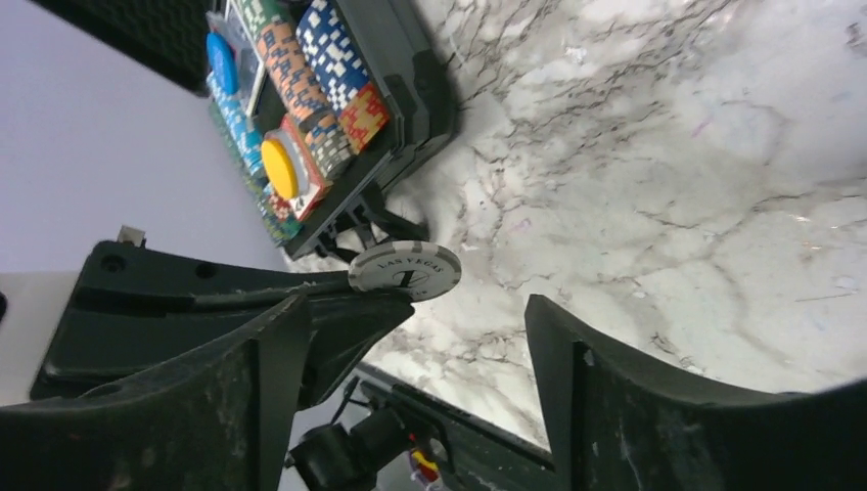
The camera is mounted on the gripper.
### please estimate depth for the blue button at <221, 56>
~359 mm

### which way to nudge the arm for the blue button at <221, 56>, left or right
left

### The yellow button at <275, 158>: left or right of the hand?
left

### What is the projected distance from the fingertips to the yellow button at <275, 158> along the approach direction?
~197 mm

